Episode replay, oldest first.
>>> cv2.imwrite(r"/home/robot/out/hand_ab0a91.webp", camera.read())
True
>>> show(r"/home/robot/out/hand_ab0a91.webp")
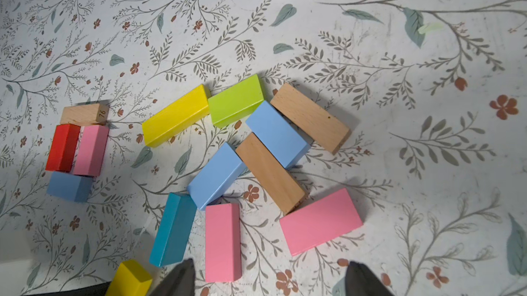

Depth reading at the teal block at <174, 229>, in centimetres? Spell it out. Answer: Twenty-three centimetres.
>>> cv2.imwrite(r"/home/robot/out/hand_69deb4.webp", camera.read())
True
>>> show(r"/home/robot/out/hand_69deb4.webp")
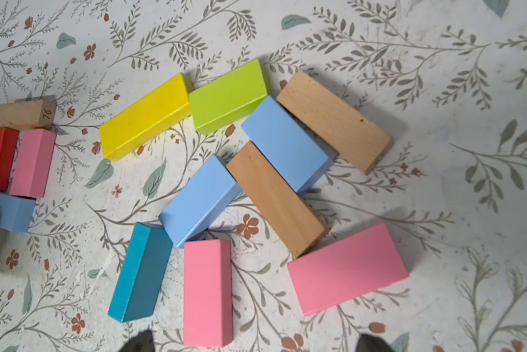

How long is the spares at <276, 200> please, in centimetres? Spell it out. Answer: Eight centimetres.
